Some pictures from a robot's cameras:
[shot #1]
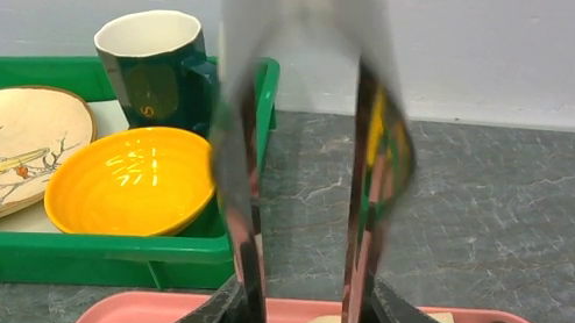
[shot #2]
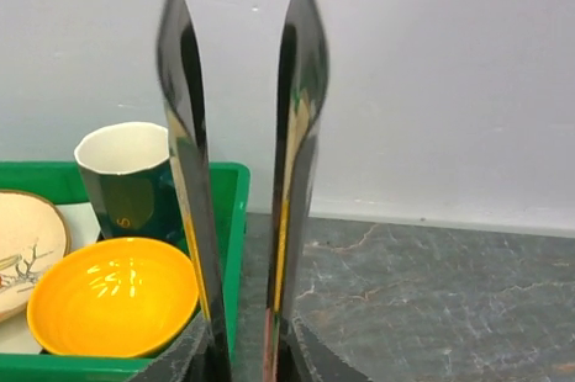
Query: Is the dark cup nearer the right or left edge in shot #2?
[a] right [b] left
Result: b
